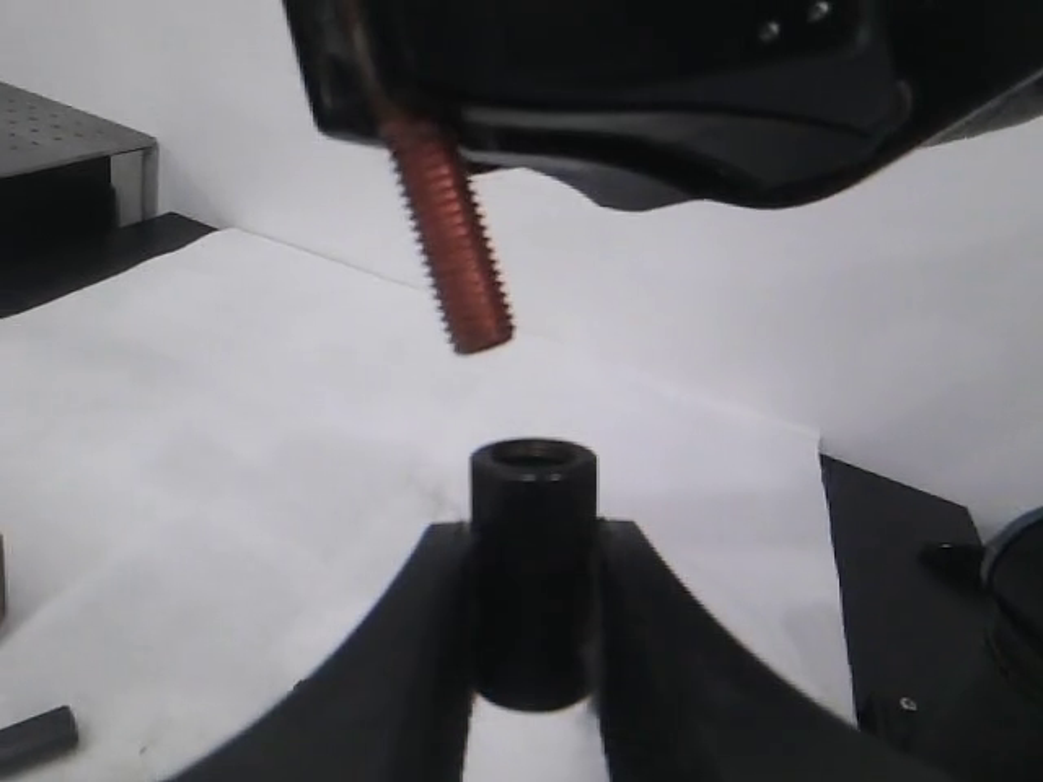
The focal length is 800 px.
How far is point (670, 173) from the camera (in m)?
0.125
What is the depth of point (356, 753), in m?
0.065
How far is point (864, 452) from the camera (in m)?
0.625
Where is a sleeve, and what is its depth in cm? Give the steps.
Pixel: (533, 574)
Endpoints: (534, 439), (534, 711)
Apparent size = 711 - 439 = 272 px
True size ≈ 3.7 cm
Depth = focal length * true size / apparent size = 800 * 3.7 / 272 = 10.9 cm
